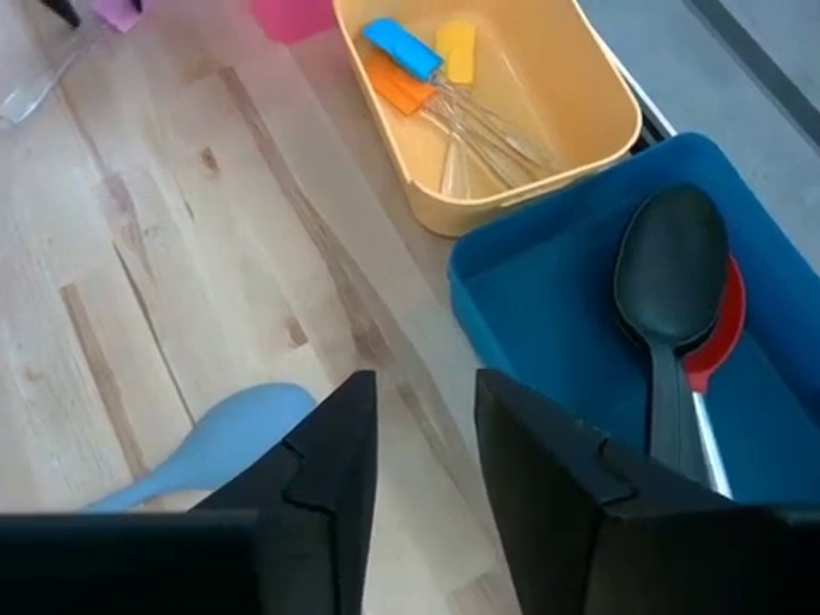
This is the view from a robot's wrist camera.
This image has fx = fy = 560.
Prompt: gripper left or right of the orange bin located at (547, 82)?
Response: left

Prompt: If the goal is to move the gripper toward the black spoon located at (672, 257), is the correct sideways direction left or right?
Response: right

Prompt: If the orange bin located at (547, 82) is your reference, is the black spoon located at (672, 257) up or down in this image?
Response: down

